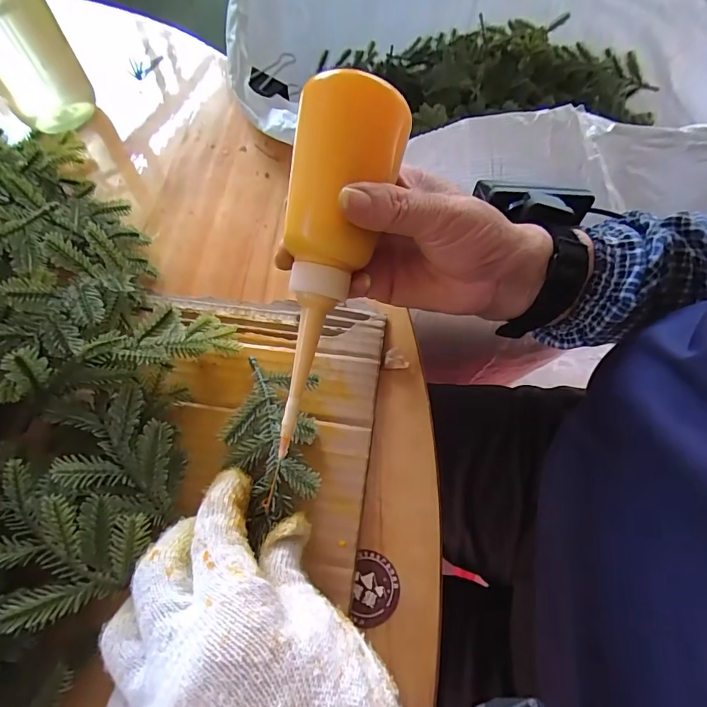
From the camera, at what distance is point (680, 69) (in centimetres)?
52.3

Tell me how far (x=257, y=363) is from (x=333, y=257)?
9.4cm

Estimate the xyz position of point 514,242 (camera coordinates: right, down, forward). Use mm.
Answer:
(86, -59, 239)

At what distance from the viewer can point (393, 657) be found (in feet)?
0.70

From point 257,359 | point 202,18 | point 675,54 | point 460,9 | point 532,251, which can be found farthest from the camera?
point 202,18

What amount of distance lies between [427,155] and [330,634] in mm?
285

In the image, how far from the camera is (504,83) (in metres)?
0.51

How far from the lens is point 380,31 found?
704 mm

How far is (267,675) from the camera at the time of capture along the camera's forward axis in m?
0.15

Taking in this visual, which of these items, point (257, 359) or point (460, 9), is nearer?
point (257, 359)

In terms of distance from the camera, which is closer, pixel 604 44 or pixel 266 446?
pixel 266 446

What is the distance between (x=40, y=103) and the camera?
1.286 ft

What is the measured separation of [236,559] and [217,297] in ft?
0.61

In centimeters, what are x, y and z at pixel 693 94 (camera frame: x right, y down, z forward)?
(38.8, -29.6, 51.2)

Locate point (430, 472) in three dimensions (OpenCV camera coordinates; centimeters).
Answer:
(4.4, 6.8, 25.5)

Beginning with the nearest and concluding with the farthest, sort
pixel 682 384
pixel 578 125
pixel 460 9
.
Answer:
pixel 682 384, pixel 578 125, pixel 460 9

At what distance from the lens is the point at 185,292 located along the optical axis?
31.5 centimetres

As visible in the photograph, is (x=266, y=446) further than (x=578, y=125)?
No

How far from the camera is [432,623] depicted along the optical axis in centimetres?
22.0

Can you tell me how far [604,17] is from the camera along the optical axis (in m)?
0.55

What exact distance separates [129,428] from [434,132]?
25.8cm

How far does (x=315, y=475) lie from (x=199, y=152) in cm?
31.3

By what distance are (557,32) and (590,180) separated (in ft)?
1.25
